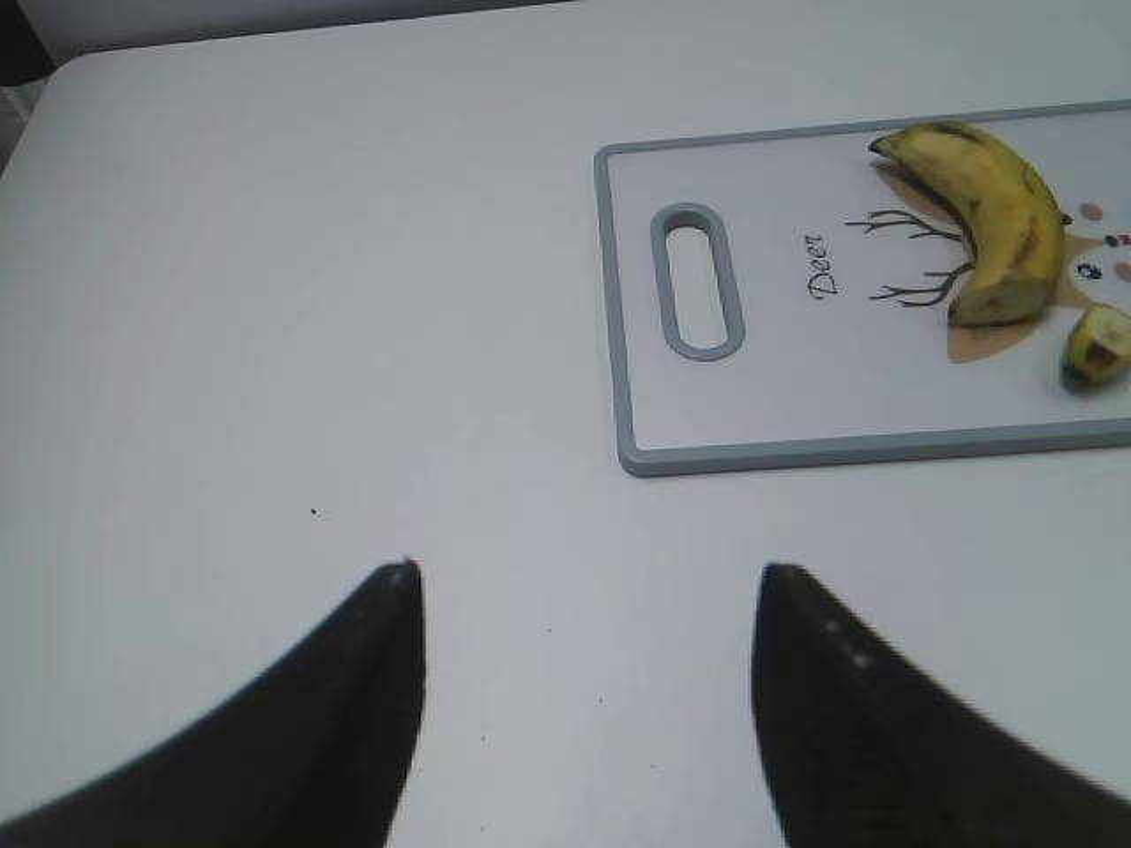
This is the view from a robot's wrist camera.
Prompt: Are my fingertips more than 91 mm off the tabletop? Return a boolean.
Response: True

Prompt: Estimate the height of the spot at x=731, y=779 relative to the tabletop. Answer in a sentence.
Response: Its height is 0 mm.

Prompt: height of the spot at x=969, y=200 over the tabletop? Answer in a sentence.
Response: It's 25 mm up.

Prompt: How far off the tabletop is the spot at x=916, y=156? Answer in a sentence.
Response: It's 25 mm up.

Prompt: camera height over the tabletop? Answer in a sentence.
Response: The camera is at 337 mm.

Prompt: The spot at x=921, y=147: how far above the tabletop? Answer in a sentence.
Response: Its height is 28 mm.

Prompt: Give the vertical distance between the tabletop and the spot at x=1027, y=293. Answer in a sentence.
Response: It's 28 mm up.

